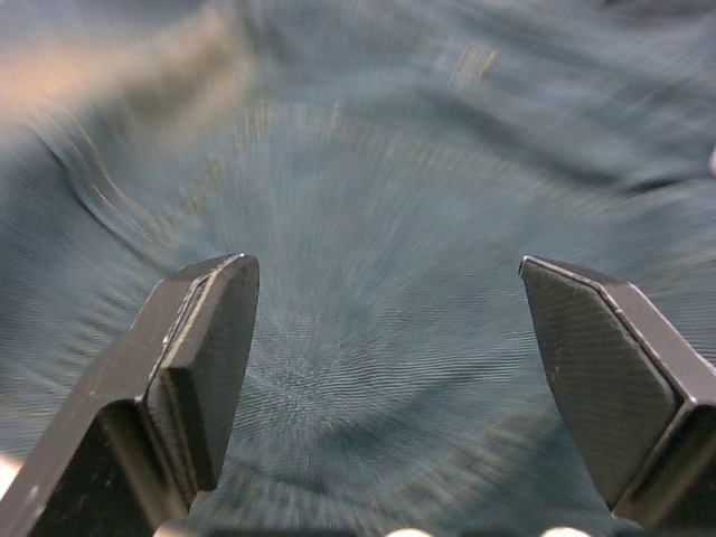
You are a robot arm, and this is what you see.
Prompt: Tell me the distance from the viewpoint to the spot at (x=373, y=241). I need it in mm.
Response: Approx. 155 mm.

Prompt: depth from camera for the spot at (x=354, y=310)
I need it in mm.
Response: Approx. 147 mm.

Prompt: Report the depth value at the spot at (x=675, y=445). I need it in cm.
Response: Approx. 6.0 cm.

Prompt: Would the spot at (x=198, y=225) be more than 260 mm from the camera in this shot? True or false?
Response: False.

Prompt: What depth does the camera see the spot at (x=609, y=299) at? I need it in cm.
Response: Approx. 7.3 cm.

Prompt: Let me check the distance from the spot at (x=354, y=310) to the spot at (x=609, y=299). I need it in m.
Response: Approx. 0.086 m.

